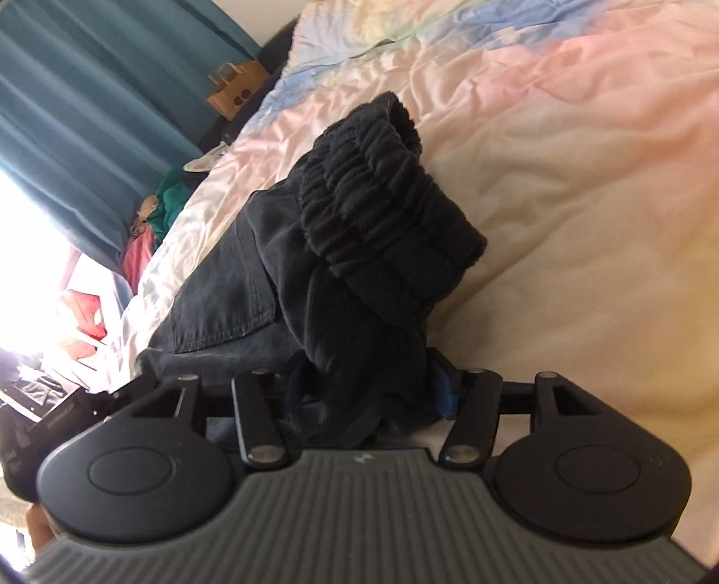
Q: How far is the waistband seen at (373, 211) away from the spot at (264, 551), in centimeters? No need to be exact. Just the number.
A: 9
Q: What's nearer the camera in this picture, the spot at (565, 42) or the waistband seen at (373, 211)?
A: waistband seen at (373, 211)
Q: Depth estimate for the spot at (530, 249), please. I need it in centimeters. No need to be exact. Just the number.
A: 16
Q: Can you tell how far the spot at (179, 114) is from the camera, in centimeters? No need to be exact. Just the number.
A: 136
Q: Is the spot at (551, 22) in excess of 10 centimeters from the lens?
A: Yes.
